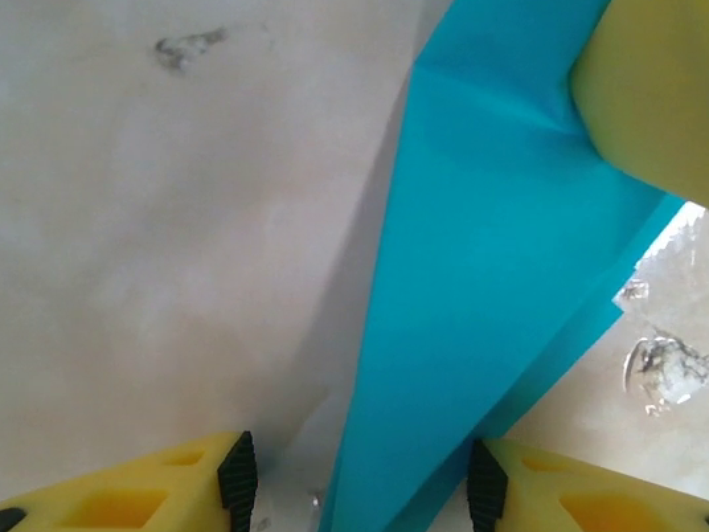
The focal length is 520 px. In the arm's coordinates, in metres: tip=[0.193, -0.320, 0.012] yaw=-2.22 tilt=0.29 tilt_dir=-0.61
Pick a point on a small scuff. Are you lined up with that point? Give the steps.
Small scuff: pixel (666, 368)
Spot straight below the gripper: (363, 460)
Gap right in the picture ≈ 0.052 m
Gap up in the picture ≈ 0.018 m
Picture right, in the arm's axes = (cos(yaw), sin(yaw)) = (cos(-2.22), sin(-2.22)) = (-0.605, -0.797)
Picture up, in the arm's axes = (-sin(yaw), cos(yaw)) = (0.797, -0.605)
Move = gap right · picture right + gap up · picture up = 0.052 · (-0.605, -0.797) + 0.018 · (0.797, -0.605) = (-0.017, -0.052) m
New position = tip + move = (0.193, -0.320) + (-0.017, -0.052) = (0.176, -0.372) m
Distance to move = √((-0.017)² + (-0.052)²) = 0.055 m
Lined up (within 0.02 m)? 0.055 ≥ 0.02, so no
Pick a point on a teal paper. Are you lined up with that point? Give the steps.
Teal paper: pixel (516, 233)
Spot straight below the gripper: (363, 460)
Gap right in the picture ≈ 0.024 m
Gap up in the picture ≈ 0.041 m
Picture right, in the arm's axes = (cos(yaw), sin(yaw)) = (cos(-2.22), sin(-2.22)) = (-0.605, -0.797)
Picture up, in the arm's axes = (-sin(yaw), cos(yaw)) = (0.797, -0.605)
Move = gap right · picture right + gap up · picture up = 0.024 · (-0.605, -0.797) + 0.041 · (0.797, -0.605) = (0.018, -0.044) m
New position = tip + move = (0.193, -0.320) + (0.018, -0.044) = (0.211, -0.364) m
Distance to move = √(0.018² + (-0.044)²) = 0.048 m
Lined up (within 0.02 m)? 0.048 ≥ 0.02, so no
